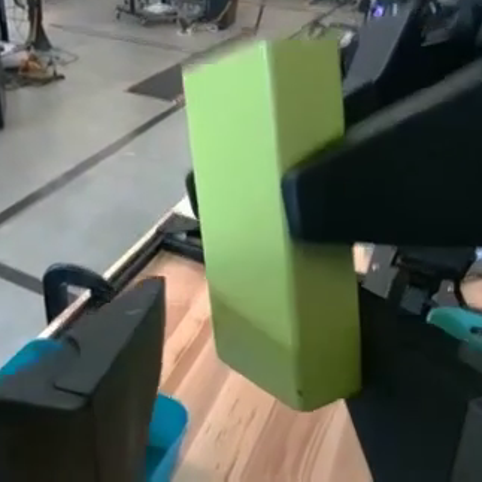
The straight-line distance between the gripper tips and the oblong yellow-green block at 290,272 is 2.7 cm.
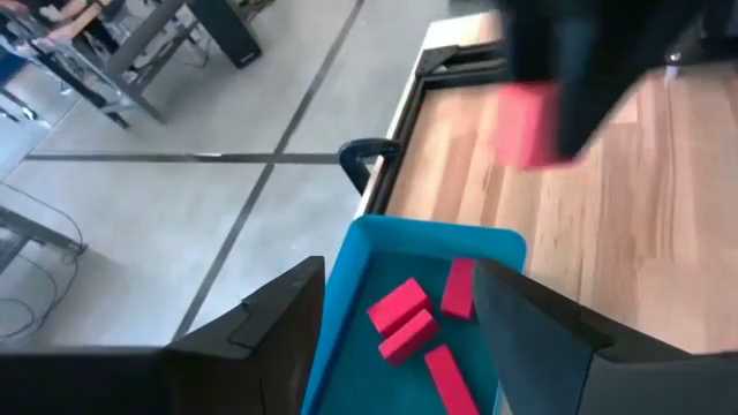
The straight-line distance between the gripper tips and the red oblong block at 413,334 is 26.6 cm.
